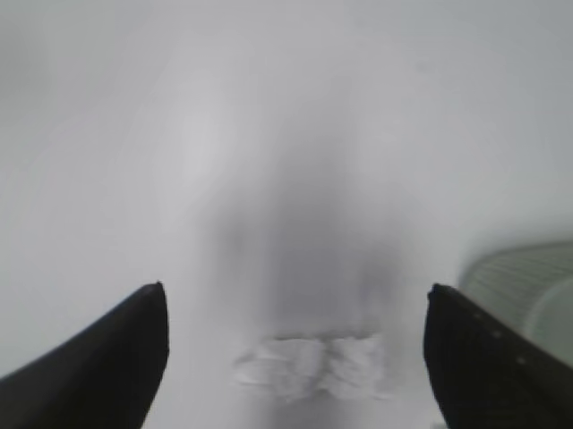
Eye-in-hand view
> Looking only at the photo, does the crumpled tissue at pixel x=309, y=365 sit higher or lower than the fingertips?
lower
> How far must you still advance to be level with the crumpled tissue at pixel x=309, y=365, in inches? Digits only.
5.0
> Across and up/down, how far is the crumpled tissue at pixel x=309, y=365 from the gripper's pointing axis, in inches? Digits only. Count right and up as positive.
[0.4, -4.9]
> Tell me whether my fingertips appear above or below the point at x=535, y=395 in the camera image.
above
